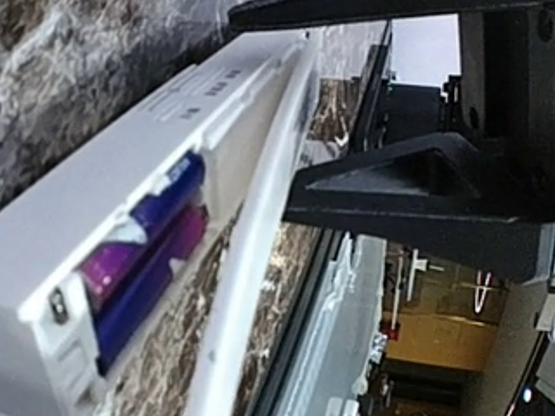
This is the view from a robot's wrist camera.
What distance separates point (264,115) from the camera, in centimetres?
~14.3 centimetres.

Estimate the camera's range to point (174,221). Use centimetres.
~10.8 centimetres.

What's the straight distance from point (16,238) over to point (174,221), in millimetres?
~32 millimetres.

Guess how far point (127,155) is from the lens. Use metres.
~0.105 metres.

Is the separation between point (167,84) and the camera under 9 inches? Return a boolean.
True

